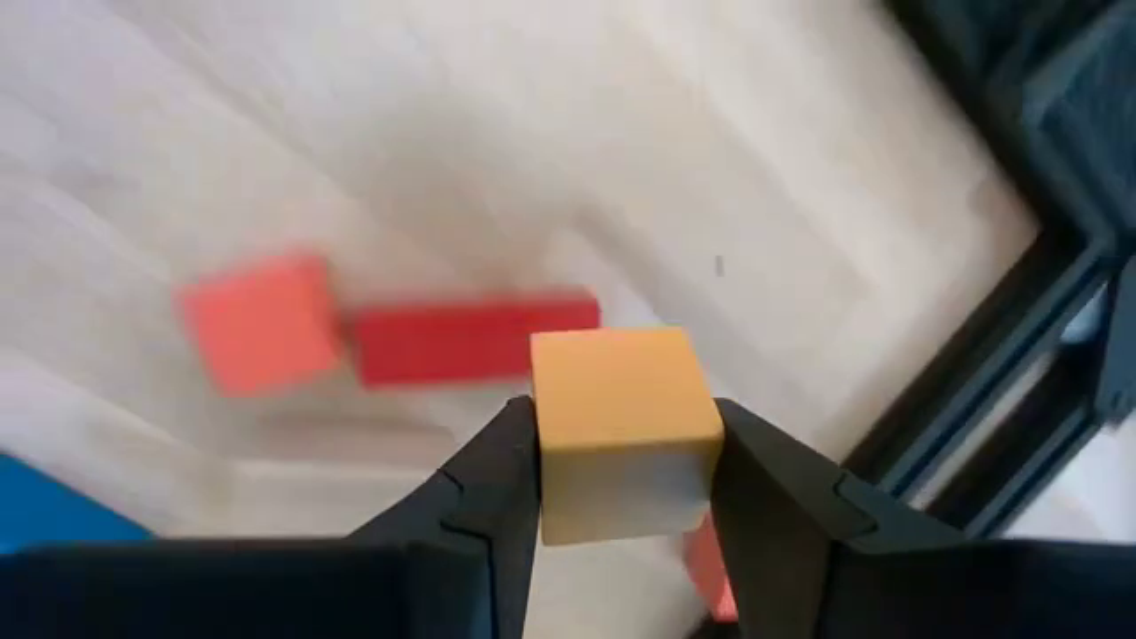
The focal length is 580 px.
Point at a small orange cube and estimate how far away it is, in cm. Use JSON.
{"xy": [620, 423], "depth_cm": 9.2}
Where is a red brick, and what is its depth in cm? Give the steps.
Location: (473, 341)
Edge pixels: (472, 301), (478, 381)
Span in the image = √((478 - 472)² + (381 - 301)²) = 80 px
Physical span ≈ 2.5 cm
Depth = focal length · physical span / span in the image = 580 · 2.5 / 80 = 18.1 cm
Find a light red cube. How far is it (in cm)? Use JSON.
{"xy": [263, 320], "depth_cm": 14.9}
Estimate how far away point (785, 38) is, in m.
0.190
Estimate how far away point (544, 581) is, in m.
0.224
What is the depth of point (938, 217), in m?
0.222
